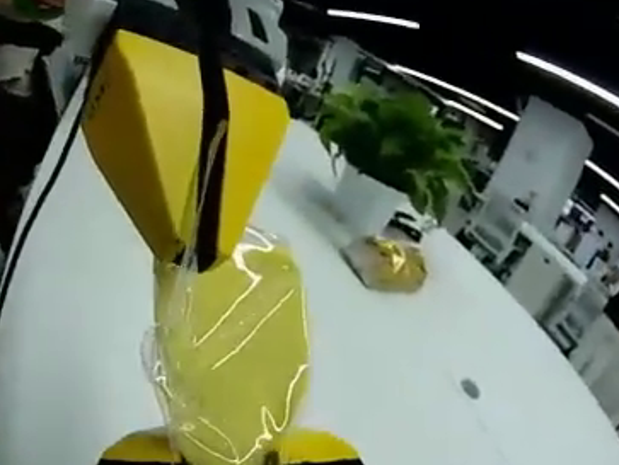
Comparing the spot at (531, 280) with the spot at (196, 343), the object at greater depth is the spot at (531, 280).
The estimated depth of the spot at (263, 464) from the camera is 7.1 cm.
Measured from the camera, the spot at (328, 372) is 39.1 cm away.
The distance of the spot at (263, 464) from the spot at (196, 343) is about 3.3 cm.
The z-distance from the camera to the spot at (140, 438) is 7.3 cm.
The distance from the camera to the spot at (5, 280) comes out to 28.1 cm.
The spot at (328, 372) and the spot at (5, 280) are 37.9 cm apart.
